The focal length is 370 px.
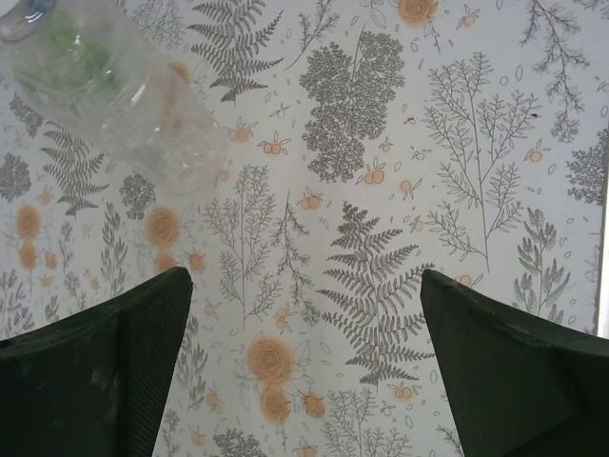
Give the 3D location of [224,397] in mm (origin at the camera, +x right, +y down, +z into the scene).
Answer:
(-76, 166, 366)

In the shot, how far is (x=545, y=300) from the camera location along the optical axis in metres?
0.28

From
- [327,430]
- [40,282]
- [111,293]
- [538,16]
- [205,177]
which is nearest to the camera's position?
[538,16]

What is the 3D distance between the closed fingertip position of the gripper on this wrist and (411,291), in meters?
0.19

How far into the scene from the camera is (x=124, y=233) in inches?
15.72

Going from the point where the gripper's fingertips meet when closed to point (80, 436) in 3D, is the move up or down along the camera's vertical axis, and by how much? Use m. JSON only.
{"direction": "down", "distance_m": 0.027}

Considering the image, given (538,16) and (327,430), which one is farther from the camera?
(327,430)

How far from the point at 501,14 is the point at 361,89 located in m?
0.12

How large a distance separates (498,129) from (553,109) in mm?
39

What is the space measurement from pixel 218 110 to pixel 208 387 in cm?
27.3

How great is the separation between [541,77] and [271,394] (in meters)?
0.35

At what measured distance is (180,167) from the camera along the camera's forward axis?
1.229 feet

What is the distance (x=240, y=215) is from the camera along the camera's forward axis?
1.166 ft

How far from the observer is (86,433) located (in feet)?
0.27

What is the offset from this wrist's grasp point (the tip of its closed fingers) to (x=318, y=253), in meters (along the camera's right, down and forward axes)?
(0.014, 0.003, 0.183)

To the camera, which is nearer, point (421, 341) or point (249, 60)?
point (421, 341)

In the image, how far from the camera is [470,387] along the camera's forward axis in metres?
0.10

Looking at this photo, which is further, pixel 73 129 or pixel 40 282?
pixel 40 282

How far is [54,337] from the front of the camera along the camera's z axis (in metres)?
0.08

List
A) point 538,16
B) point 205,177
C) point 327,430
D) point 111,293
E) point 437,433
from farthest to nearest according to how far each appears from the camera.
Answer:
point 111,293
point 205,177
point 327,430
point 437,433
point 538,16

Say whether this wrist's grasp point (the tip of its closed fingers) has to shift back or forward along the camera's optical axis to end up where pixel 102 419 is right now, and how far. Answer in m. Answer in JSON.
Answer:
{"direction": "back", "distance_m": 0.061}

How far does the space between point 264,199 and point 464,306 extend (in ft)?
0.86

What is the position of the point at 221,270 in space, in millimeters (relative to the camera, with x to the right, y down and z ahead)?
(-78, 40, 363)

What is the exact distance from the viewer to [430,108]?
11.80 inches

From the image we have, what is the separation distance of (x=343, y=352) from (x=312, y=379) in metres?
0.04

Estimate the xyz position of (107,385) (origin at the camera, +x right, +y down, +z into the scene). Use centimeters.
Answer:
(-4.7, 3.8, 9.0)

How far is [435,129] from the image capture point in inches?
11.78
